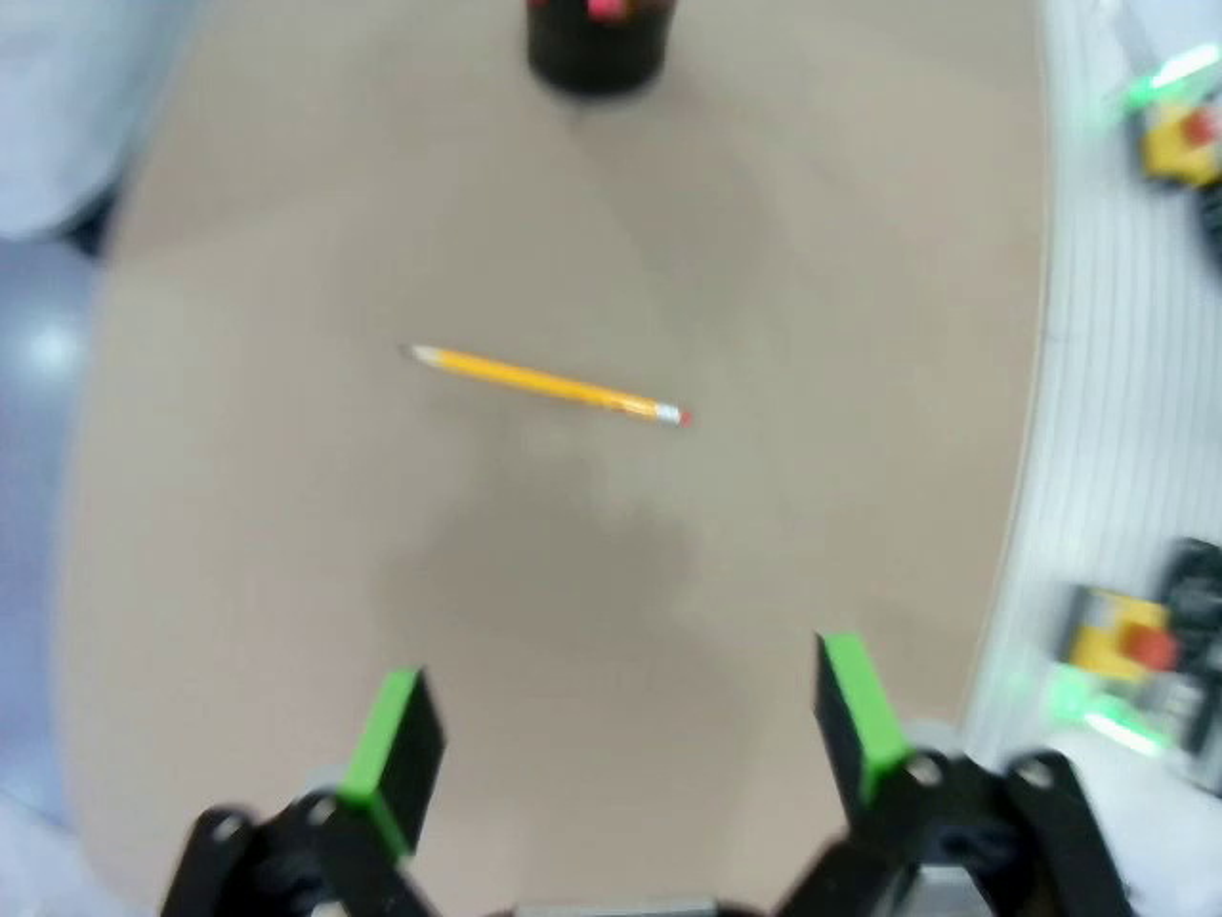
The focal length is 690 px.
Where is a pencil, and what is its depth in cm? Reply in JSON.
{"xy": [440, 358], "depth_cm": 36.2}
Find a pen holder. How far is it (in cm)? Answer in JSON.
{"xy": [587, 46], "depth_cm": 29.6}
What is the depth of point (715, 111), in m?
0.37
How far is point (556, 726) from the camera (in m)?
0.38
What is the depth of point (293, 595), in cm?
36.7
